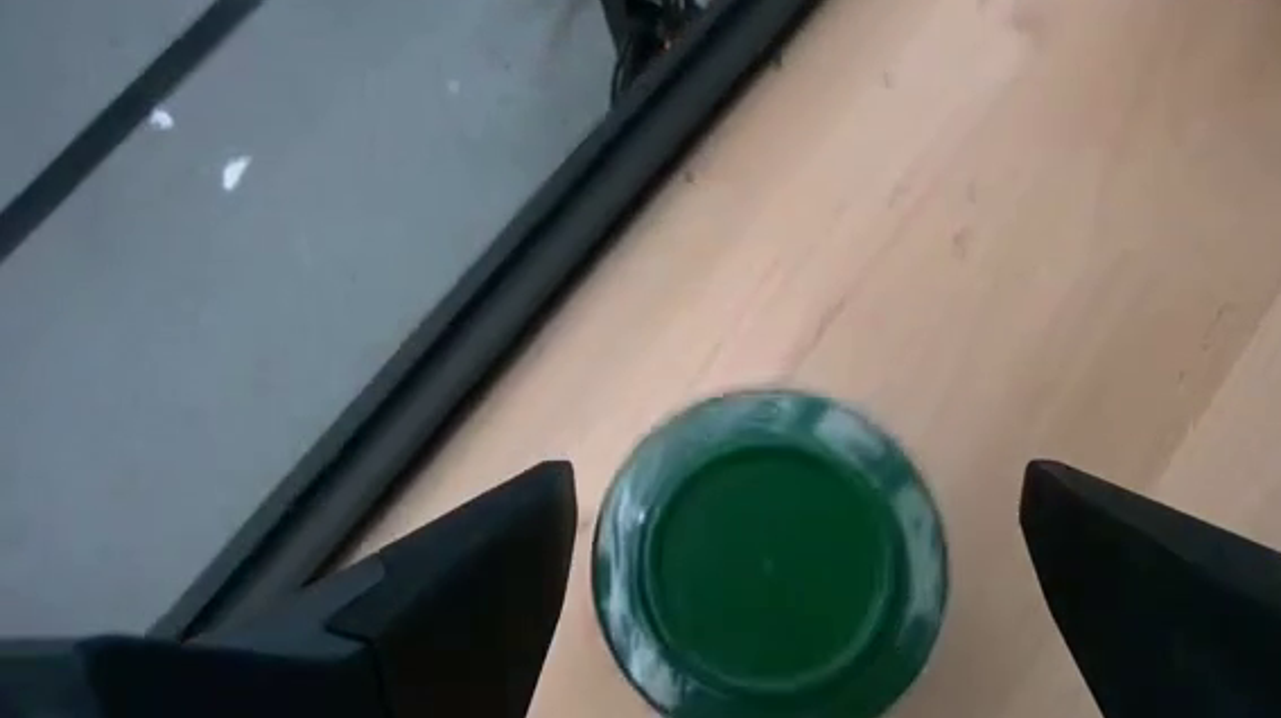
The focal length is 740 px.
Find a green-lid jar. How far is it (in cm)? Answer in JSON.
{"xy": [769, 563], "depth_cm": 8.9}
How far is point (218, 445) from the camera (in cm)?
107.8
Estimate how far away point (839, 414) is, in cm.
9.3
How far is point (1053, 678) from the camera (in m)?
0.183
